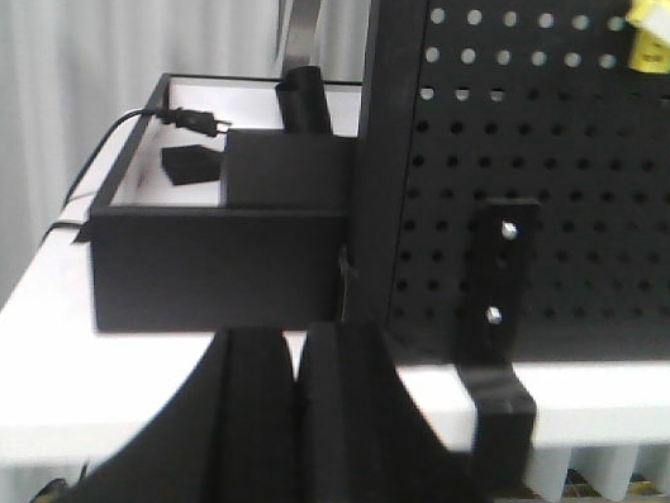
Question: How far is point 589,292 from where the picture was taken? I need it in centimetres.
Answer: Approx. 33.1 centimetres.

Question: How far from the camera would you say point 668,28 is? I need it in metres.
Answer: Approx. 0.261 metres.

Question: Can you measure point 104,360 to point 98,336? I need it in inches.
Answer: Approx. 0.8 inches.

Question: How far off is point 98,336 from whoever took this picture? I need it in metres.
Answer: Approx. 0.334 metres.

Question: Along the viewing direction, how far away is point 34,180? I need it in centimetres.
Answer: Approx. 98.4 centimetres.

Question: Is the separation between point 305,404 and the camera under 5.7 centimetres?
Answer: No.

